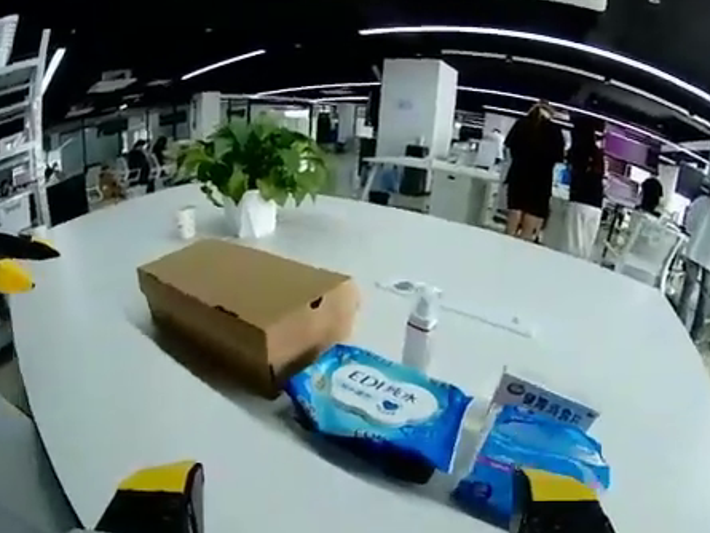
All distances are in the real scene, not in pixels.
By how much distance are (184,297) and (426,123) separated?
5.575 m

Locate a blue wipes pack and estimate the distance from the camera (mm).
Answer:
(370, 401), 293 mm

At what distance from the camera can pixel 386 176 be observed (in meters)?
4.611

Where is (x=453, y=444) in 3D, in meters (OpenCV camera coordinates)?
(0.085, 0.149, 0.248)

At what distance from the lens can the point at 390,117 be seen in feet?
17.770

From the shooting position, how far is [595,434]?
0.942ft

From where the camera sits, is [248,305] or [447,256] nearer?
[248,305]

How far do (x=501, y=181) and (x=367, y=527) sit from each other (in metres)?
3.034

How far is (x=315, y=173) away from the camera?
0.813m

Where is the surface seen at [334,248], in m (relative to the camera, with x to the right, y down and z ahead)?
(-0.049, -0.044, 0.804)

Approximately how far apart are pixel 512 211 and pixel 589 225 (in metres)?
0.678

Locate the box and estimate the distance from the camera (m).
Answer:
[248, 307], 0.343 m

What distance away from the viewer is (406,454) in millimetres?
244

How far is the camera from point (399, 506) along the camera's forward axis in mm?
229

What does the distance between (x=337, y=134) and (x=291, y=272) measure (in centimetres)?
603.8

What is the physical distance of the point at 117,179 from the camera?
14.220 ft

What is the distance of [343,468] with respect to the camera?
0.266 m

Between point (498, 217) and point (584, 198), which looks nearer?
point (584, 198)

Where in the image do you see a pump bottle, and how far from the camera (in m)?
(422,329), 0.343 m

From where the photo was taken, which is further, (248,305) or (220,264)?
(220,264)
